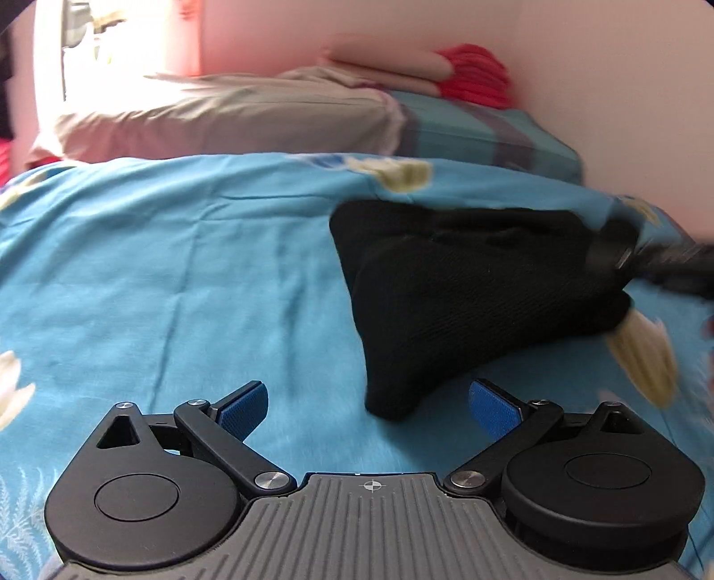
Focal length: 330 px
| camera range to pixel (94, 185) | 29 centimetres. |
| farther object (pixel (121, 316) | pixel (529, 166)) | Pixel (529, 166). |
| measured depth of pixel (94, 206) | 27 centimetres. |
